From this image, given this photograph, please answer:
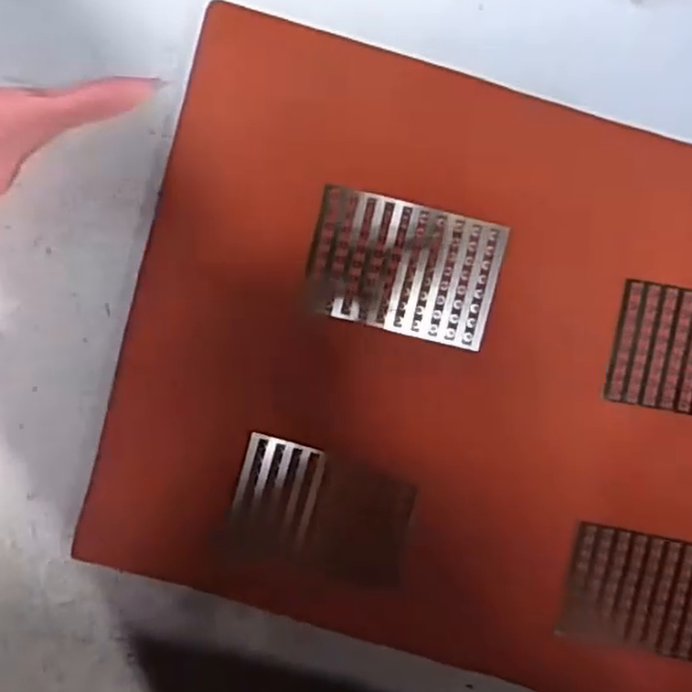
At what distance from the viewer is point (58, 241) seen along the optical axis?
1.112 feet

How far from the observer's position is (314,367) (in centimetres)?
34.4

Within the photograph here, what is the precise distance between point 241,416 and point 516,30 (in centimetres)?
21.6

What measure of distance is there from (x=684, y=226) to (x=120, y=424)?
10.95 inches

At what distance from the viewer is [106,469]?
1.106ft

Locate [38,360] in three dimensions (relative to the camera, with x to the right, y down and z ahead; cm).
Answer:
(-14.5, 0.7, 34.0)

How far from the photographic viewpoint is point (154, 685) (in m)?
0.340

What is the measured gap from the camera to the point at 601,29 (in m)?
0.341

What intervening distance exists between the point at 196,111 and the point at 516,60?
0.484ft

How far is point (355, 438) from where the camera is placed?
1.145ft

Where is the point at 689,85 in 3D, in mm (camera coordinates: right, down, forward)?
(157, -118, 350)

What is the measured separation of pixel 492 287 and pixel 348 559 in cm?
14.6

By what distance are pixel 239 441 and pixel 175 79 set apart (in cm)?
16.7

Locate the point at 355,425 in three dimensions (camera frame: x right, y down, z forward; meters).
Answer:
(0.004, 0.039, 0.348)

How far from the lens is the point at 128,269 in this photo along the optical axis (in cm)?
33.9

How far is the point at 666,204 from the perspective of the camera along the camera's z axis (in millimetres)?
345

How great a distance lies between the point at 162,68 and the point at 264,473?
191mm

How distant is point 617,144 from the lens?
34.4 cm
